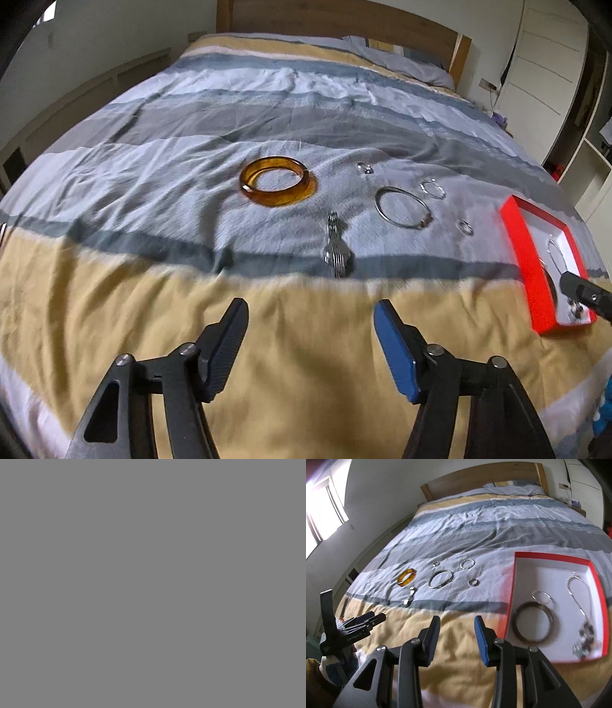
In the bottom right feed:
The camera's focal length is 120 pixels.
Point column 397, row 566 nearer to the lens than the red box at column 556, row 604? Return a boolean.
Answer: false
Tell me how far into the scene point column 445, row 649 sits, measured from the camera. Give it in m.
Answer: 0.178 meters
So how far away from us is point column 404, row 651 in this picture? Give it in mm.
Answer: 62 millimeters
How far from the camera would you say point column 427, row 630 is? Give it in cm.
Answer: 9.1 centimeters
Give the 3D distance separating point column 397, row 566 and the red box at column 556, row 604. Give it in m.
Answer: 0.559 meters
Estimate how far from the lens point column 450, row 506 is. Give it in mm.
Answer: 1054 millimeters
